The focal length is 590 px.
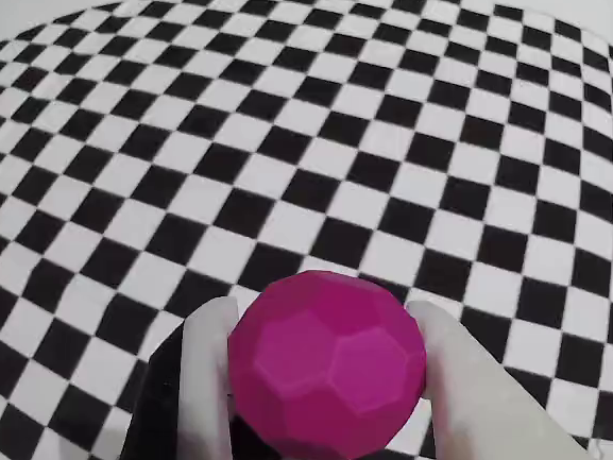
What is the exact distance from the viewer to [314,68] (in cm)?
28.4

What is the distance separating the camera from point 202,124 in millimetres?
258

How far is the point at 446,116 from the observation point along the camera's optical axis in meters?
0.26

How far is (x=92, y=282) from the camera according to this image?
0.21m

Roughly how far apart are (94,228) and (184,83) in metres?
0.09

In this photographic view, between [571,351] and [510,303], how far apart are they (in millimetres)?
30

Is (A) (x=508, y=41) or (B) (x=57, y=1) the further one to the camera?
(B) (x=57, y=1)

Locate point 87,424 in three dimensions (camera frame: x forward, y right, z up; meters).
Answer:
(0.175, -0.077, -0.067)

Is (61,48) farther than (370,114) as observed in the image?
Yes

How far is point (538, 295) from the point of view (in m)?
0.21

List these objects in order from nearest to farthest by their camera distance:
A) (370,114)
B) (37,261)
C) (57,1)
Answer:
(37,261) < (370,114) < (57,1)

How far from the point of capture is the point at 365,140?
253 millimetres

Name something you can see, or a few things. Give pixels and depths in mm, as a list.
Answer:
- pink ball [328, 365]: 93 mm

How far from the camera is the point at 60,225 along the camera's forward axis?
0.737 feet

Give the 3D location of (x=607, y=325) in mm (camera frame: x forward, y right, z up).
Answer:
(196, 115, -38)

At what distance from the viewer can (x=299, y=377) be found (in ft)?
0.30

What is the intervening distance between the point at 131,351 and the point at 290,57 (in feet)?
0.56

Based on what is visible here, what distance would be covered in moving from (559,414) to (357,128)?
0.15 metres
